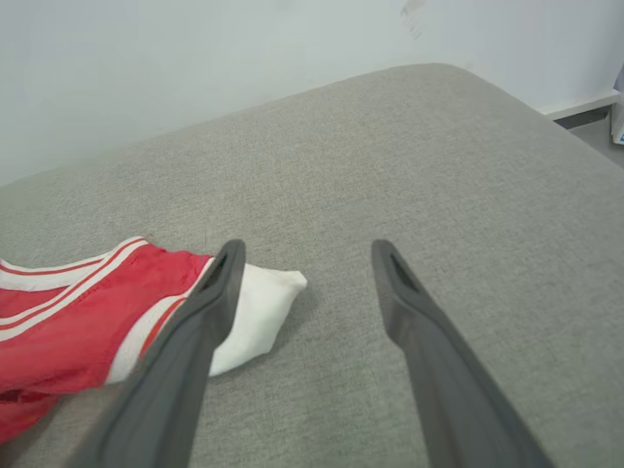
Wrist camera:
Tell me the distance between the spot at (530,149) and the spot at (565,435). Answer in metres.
I get 0.213 metres.
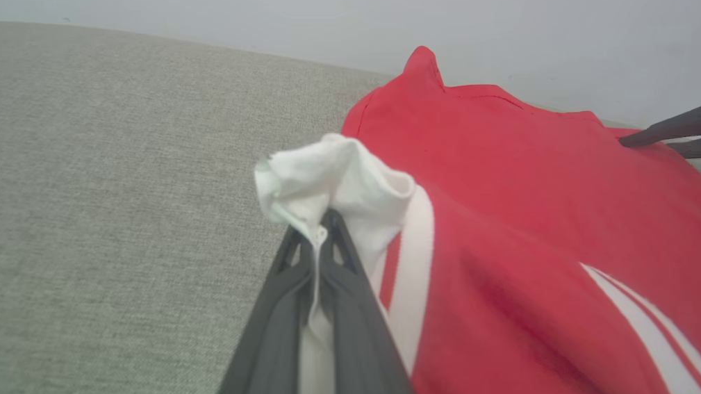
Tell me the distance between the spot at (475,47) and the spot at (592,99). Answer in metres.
I get 0.238 metres.
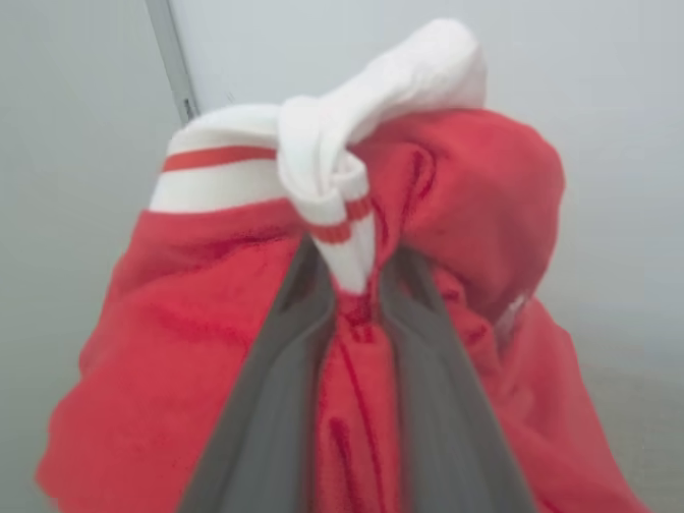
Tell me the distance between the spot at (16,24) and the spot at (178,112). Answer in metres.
I get 0.212 metres.
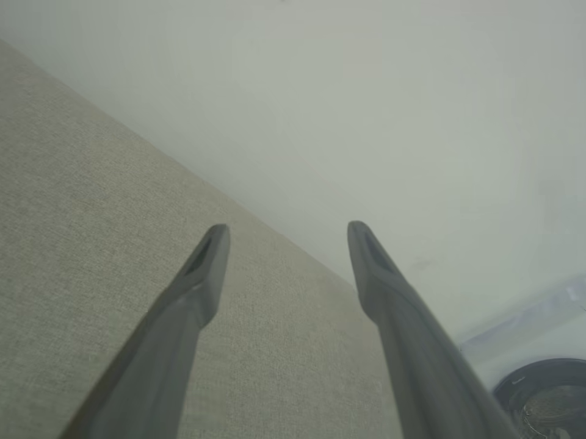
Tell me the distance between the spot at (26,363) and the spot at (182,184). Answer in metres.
I get 0.254 metres.
